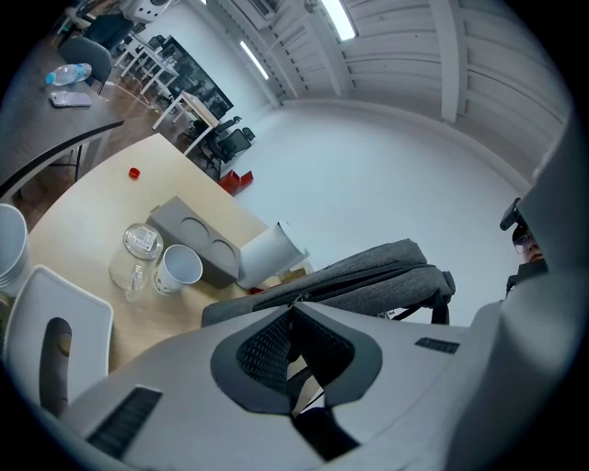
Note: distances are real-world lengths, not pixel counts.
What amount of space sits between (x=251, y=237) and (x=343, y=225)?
1.960 ft

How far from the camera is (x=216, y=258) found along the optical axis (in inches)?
11.81

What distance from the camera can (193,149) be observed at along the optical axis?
7.108 ft

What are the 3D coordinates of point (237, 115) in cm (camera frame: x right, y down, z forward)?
(-145.4, -325.5, 310.2)

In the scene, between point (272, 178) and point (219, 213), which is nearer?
point (219, 213)

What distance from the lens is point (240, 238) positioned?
0.596m

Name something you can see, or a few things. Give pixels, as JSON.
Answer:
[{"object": "bag", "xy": [368, 271]}]

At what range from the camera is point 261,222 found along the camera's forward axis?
1016mm

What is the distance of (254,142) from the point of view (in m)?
2.517

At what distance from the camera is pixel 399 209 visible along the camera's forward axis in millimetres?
755

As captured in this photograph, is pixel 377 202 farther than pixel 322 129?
No

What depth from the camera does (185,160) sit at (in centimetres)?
51.1

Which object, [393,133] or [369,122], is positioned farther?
[369,122]

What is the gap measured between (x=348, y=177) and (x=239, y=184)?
53.74 inches

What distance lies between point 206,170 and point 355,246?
2.781 meters

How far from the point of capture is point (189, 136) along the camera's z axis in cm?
212.0

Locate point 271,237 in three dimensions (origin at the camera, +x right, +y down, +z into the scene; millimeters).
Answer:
(-50, 20, 384)

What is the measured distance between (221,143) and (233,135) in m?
0.284
